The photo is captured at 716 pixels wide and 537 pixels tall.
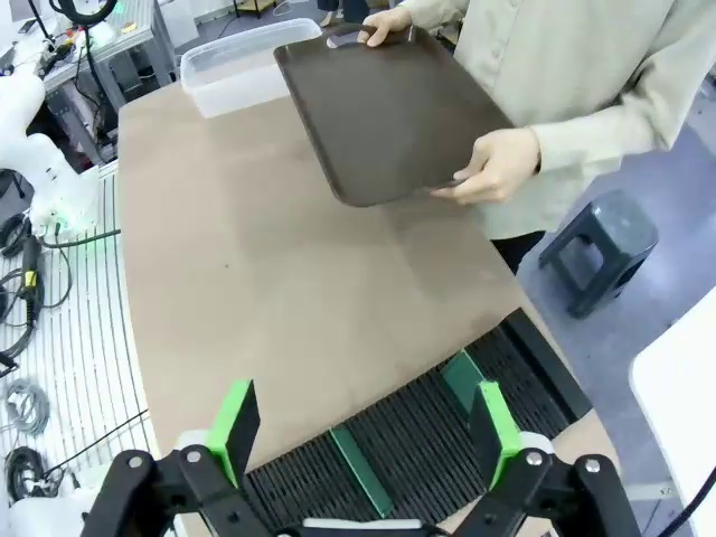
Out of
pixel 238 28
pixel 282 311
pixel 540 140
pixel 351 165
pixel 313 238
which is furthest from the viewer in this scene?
pixel 238 28

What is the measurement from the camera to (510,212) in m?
0.70

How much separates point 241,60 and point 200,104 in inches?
8.33

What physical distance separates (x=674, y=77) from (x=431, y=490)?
0.64 metres

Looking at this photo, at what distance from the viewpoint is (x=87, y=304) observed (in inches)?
29.78

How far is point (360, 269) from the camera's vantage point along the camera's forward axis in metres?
0.62

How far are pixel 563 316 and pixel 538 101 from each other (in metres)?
1.20

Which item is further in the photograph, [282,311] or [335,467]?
[282,311]

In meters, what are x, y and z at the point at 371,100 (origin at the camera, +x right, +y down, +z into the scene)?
(0.024, -0.276, 0.579)

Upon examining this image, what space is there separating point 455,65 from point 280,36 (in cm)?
48.3

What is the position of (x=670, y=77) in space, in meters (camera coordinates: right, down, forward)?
(0.423, -0.270, 0.367)

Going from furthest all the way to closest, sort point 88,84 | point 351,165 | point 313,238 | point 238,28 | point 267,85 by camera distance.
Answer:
point 238,28
point 88,84
point 267,85
point 313,238
point 351,165

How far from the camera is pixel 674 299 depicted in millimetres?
1493

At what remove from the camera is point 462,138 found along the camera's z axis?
541 millimetres

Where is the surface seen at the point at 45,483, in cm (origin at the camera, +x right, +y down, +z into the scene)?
(-62.0, 40.9, 54.2)

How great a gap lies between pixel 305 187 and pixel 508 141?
0.38 m

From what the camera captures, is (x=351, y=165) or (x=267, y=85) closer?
(x=351, y=165)

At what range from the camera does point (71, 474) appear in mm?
540

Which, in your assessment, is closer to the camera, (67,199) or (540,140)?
(540,140)

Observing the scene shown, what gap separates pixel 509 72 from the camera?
0.53 m

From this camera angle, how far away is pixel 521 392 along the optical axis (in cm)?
50.4

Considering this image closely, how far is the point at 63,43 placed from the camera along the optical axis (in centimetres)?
135.8

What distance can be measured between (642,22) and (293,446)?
73.8 cm
